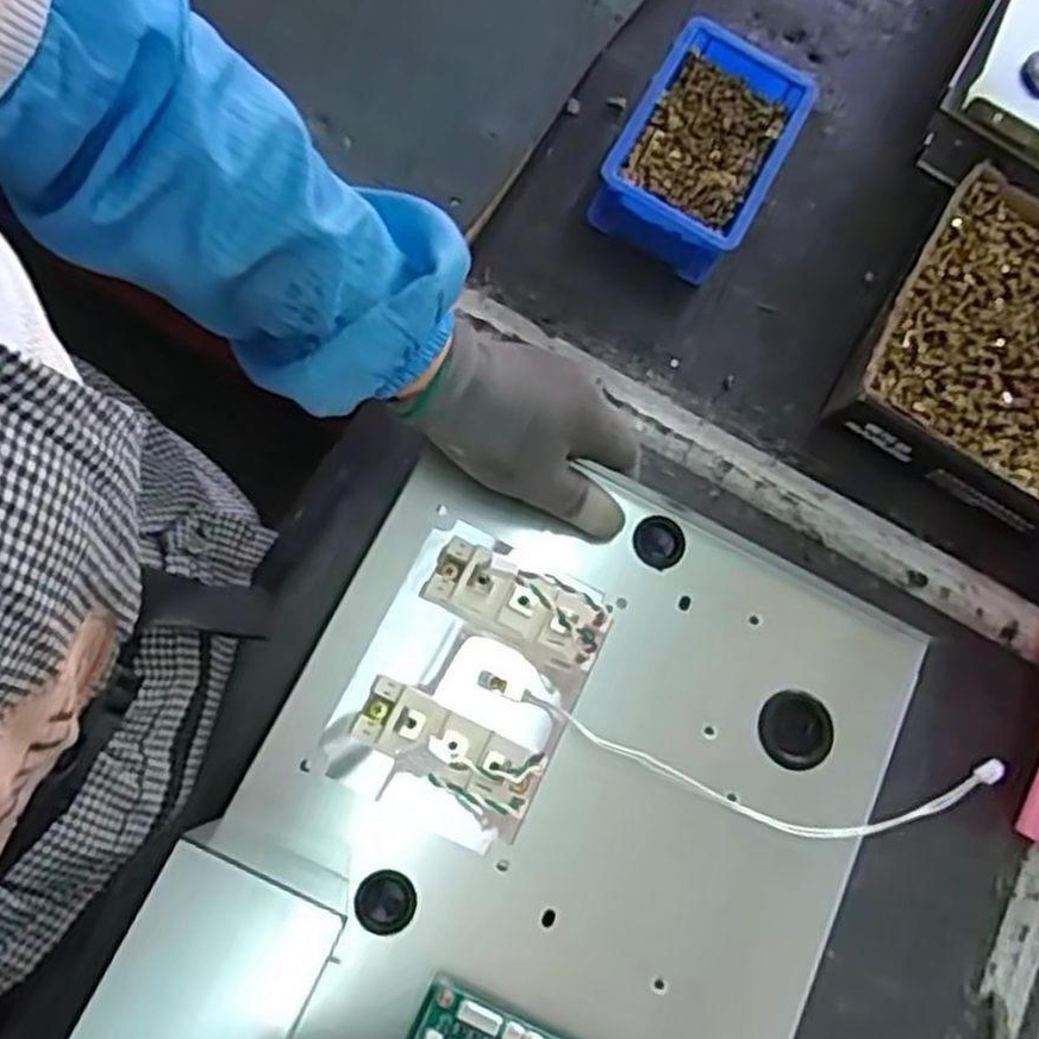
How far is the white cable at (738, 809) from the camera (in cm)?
49.0
